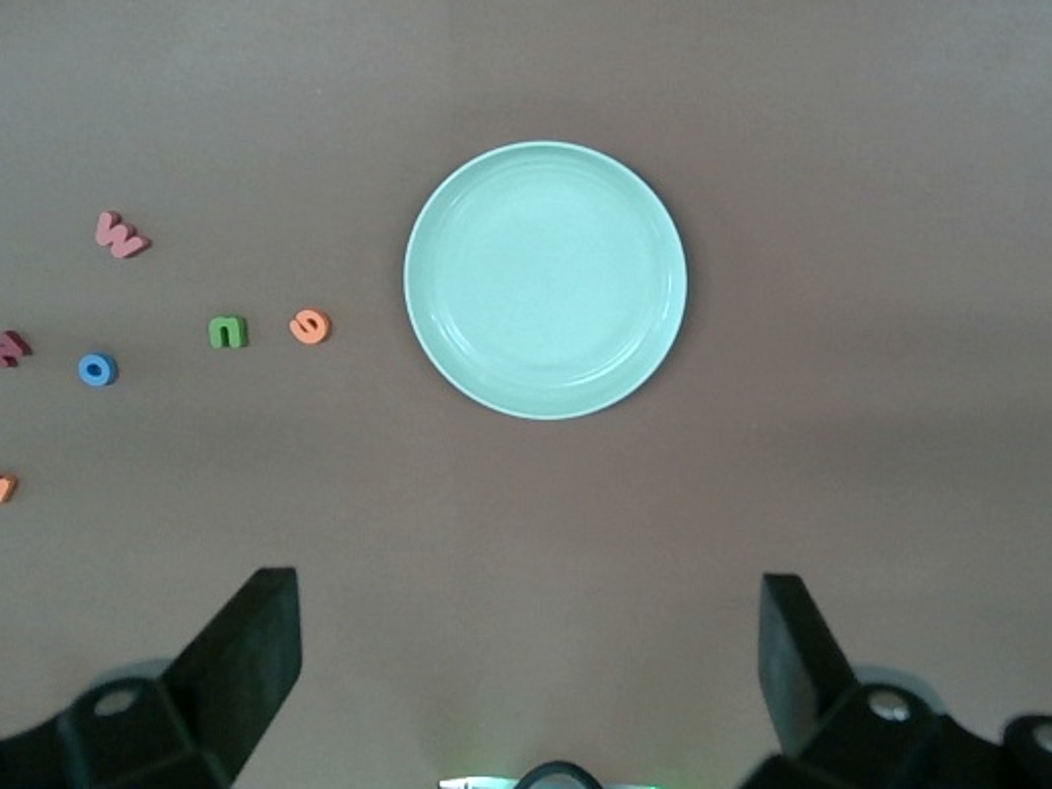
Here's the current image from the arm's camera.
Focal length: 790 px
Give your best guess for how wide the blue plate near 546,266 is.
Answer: 0.198 m
